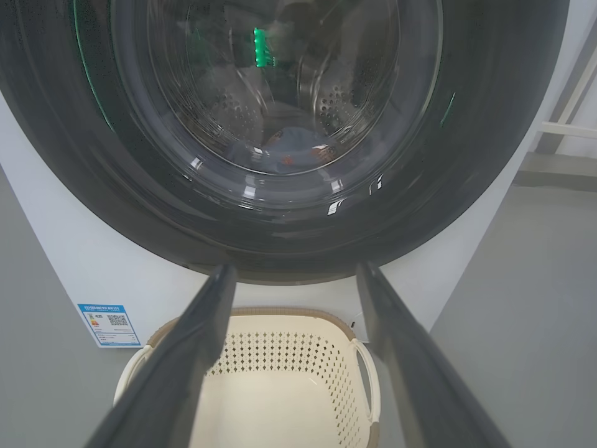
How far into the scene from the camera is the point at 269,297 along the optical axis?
1.461 feet

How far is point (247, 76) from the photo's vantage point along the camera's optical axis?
0.306m

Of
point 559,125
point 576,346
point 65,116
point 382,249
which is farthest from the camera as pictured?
point 559,125

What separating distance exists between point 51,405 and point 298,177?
19.42 inches

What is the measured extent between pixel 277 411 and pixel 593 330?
68.8cm

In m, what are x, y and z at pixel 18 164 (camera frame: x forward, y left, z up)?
(0.298, 0.282, 0.060)

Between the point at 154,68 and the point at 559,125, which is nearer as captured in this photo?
the point at 154,68

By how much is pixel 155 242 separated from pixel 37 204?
0.454ft

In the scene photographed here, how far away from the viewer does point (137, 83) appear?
0.281m

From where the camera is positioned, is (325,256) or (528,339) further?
(528,339)

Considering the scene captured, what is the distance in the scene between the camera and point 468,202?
12.50 inches

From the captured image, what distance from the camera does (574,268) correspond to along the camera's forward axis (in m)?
0.791

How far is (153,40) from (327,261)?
0.930 feet

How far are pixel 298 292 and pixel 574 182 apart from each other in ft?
4.604

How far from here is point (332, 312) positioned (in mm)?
479

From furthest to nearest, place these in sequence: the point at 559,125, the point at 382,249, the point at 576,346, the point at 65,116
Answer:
the point at 559,125 → the point at 576,346 → the point at 382,249 → the point at 65,116

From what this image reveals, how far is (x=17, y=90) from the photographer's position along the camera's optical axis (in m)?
0.230

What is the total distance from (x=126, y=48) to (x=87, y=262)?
26.2cm

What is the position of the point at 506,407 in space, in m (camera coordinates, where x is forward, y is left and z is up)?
(0.477, -0.338, -0.299)

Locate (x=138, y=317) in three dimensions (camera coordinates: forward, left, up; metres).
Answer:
(0.452, 0.236, -0.139)

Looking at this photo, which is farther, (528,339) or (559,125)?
(559,125)

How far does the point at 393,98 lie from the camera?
0.302 metres

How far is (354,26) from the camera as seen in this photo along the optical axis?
272 millimetres
